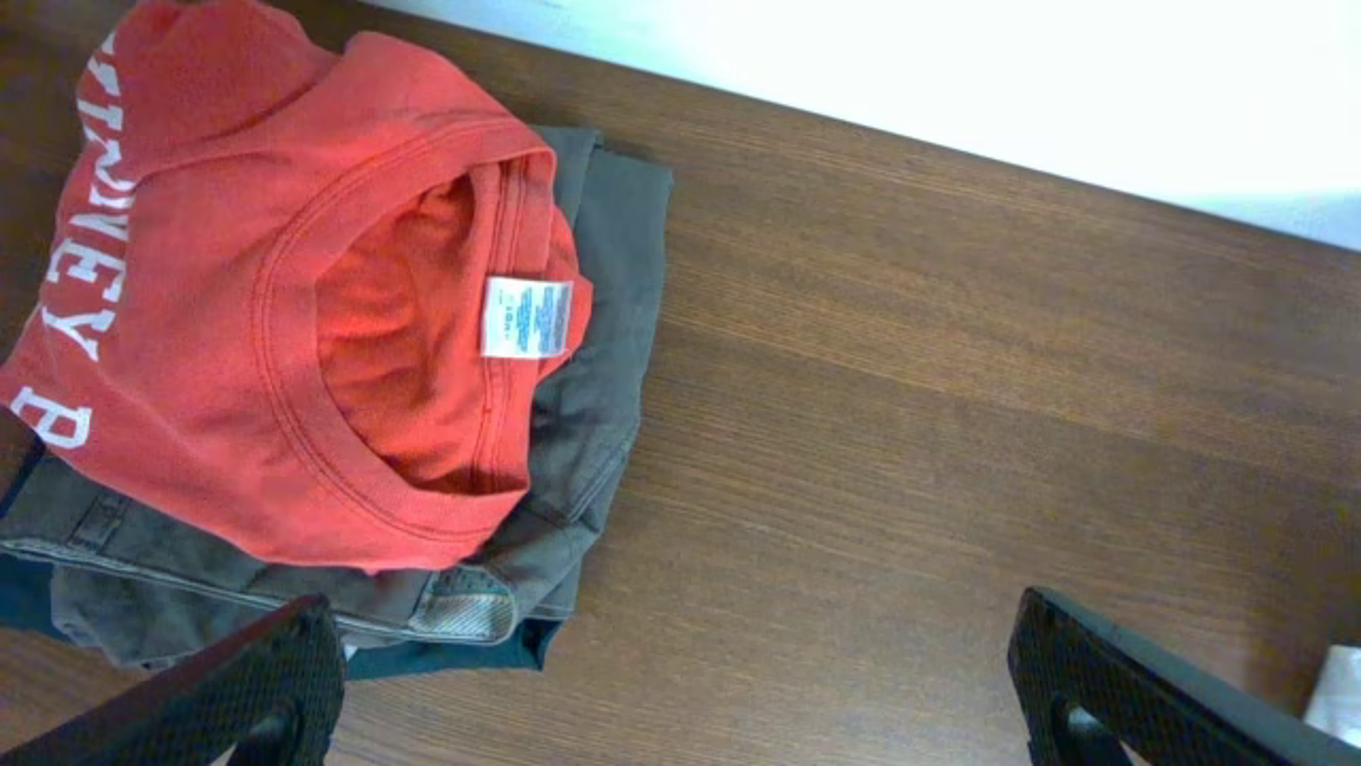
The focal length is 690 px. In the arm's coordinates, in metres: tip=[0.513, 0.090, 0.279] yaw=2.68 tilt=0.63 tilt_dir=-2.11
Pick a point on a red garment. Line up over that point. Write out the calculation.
Red garment: at (247, 373)
Where the gripper would land: (649, 534)
Error right in the picture ≈ -0.163 m
Error up in the picture ≈ 0.067 m
Picture right, in the arm's axes = (cos(yaw), sin(yaw)) = (cos(2.68), sin(2.68)) = (-0.895, 0.445)
Picture up, in the arm's axes = (-sin(yaw), cos(yaw)) = (-0.445, -0.895)
Move = error right * picture right + error up * picture up = -0.163 * (-0.895, 0.445) + 0.067 * (-0.445, -0.895) = (0.116, -0.133) m
New position = tip + move = (0.513, 0.090) + (0.116, -0.133) = (0.629, -0.043) m
Length of the move = sqrt(0.116^2 + (-0.133)^2) = 0.176 m
Lined up before the move (within 0.02 m)? 0.176 >= 0.02, so no
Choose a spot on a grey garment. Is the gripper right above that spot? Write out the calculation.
Grey garment: at (143, 562)
Where the gripper would land: (649, 534)
Error right in the picture ≈ -0.215 m
Error up in the picture ≈ -0.011 m
Picture right, in the arm's axes = (cos(yaw), sin(yaw)) = (cos(2.68), sin(2.68)) = (-0.895, 0.445)
Picture up, in the arm's axes = (-sin(yaw), cos(yaw)) = (-0.445, -0.895)
Move = error right * picture right + error up * picture up = -0.215 * (-0.895, 0.445) + (-0.011) * (-0.445, -0.895) = (0.197, -0.086) m
New position = tip + move = (0.513, 0.090) + (0.197, -0.086) = (0.710, 0.004) m
Length of the move = sqrt(0.197^2 + (-0.086)^2) = 0.215 m
Lined up (within 0.02 m)? 0.215 >= 0.02, so no
